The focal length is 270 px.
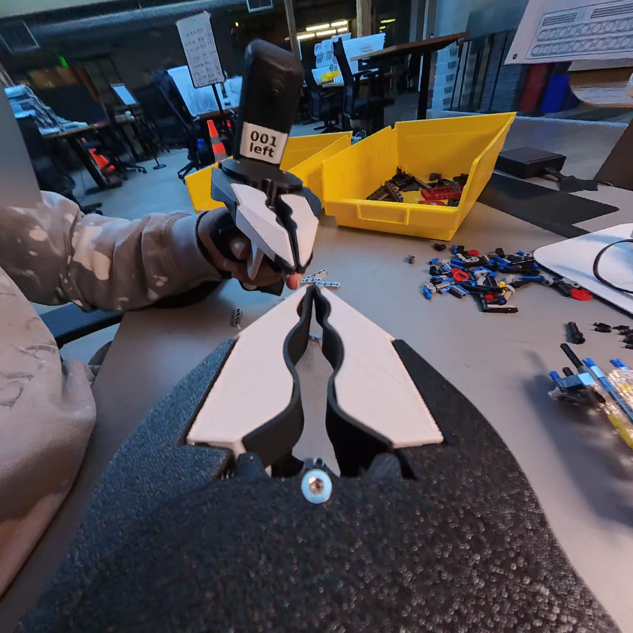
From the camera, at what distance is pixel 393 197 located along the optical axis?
19.45 inches

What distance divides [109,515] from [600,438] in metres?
0.256

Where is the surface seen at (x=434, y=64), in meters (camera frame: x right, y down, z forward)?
(2.047, -4.371, 4.600)

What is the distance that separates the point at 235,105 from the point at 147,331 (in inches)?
113.39

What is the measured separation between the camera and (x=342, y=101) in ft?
12.761

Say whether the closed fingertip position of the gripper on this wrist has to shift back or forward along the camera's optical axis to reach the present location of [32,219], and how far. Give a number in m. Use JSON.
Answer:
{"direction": "forward", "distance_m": 0.135}

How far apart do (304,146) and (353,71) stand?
3.749 m

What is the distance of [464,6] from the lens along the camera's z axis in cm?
398.9

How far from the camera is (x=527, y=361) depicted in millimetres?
219

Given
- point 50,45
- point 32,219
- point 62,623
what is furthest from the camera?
point 50,45

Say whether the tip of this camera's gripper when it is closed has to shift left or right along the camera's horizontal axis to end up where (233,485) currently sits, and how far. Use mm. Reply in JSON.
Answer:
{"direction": "left", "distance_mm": 16}

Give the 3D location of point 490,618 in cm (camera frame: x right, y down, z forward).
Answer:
(2.5, 4.3, 3.8)

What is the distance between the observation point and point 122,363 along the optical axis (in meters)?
0.292

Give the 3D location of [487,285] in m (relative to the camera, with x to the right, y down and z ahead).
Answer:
(0.186, -0.034, 0.290)

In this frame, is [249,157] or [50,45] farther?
[50,45]

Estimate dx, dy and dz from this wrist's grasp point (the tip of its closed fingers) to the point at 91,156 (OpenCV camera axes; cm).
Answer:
(-343.1, -243.0, 390.3)

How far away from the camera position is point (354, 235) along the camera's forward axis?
0.433m

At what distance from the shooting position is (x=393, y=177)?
0.586 meters

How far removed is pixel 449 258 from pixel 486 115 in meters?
0.326

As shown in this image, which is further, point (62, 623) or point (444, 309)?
point (444, 309)

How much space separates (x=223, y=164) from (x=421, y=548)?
264mm

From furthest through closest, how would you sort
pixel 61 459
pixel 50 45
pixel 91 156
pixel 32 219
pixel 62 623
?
pixel 50 45, pixel 91 156, pixel 32 219, pixel 61 459, pixel 62 623

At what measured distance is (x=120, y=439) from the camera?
22.4 cm

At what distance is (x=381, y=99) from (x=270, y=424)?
377.4cm

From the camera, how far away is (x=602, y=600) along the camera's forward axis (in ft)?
0.403

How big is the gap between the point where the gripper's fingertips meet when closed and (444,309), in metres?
0.184

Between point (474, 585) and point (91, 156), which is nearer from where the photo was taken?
point (474, 585)
